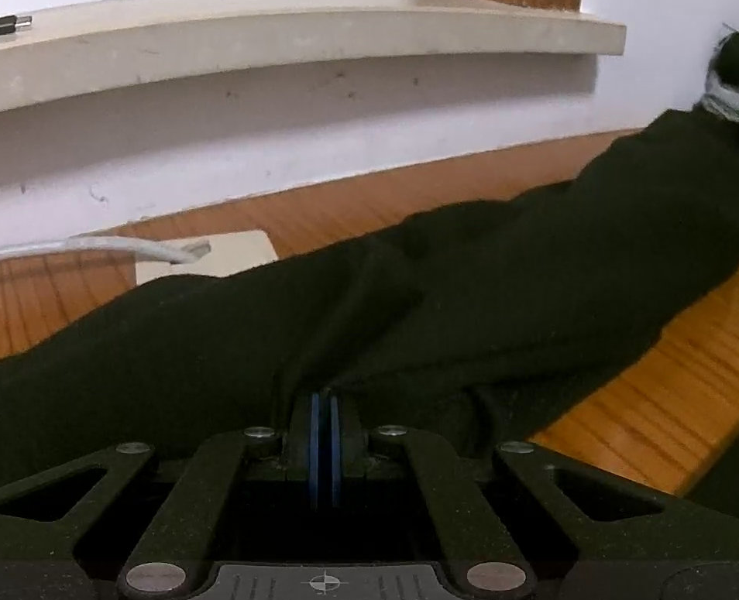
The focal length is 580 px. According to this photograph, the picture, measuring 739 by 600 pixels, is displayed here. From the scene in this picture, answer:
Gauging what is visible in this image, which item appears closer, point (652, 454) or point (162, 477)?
point (162, 477)

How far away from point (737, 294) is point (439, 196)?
7.61 inches

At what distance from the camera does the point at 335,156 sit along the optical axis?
13.92 inches

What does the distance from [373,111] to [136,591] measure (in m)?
0.337

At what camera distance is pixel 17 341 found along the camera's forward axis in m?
0.209

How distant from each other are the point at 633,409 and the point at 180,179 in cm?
25.0

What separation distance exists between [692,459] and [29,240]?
1.042 ft

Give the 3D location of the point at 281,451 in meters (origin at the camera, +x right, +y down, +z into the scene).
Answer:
(-0.016, 0.029, 0.108)

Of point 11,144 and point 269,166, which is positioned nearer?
point 11,144

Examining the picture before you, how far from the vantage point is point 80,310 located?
230 mm

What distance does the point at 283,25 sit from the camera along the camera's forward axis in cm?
24.7

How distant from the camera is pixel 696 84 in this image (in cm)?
60.9

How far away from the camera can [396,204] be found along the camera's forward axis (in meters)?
0.341

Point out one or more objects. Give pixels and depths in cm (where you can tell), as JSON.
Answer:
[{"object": "matt dark cloth garment", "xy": [235, 341]}, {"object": "smooth stone-like windowsill", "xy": [158, 54], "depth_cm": 21.9}, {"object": "counter", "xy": [700, 379], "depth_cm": 22.8}]

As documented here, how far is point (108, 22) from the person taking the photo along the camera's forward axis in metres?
0.215

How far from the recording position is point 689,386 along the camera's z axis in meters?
0.225

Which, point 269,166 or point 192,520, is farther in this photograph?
point 269,166

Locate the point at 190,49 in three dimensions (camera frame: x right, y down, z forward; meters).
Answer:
(-0.076, -0.108, 0.226)
